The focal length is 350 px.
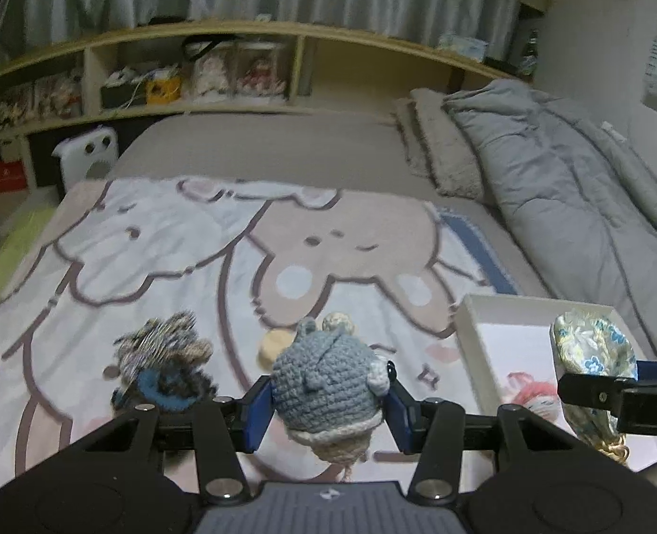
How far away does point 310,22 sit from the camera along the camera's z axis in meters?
1.102

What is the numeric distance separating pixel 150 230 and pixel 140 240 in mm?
29

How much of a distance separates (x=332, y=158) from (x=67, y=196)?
1.958 ft

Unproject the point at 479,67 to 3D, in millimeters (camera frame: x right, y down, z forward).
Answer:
(509, -697, 999)

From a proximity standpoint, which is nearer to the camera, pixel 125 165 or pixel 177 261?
pixel 177 261

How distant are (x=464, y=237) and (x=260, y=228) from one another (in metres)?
0.358

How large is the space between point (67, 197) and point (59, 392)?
0.425 m

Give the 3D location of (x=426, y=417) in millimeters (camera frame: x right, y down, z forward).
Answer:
(31, 47, 101)

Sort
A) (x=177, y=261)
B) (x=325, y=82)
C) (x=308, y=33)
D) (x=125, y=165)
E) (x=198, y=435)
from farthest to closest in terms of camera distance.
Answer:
(x=325, y=82) > (x=308, y=33) > (x=125, y=165) > (x=177, y=261) > (x=198, y=435)

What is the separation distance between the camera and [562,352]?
0.174 meters

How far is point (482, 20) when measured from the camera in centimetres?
112.6

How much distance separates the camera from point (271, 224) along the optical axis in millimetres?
548

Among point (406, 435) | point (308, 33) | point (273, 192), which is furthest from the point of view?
point (308, 33)

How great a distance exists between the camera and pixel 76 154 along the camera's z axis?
819 mm

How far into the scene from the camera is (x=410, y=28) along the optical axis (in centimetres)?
115.6

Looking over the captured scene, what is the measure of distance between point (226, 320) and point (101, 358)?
0.484 ft

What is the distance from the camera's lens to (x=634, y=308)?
0.422m

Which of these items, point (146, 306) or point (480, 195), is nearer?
point (146, 306)

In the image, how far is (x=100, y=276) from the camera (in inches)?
15.55

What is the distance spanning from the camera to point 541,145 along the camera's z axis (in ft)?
2.384

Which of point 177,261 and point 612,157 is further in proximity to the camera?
point 612,157

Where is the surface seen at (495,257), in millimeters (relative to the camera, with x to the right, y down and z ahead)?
(304, -23, 596)

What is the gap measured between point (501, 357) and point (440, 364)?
0.298 ft
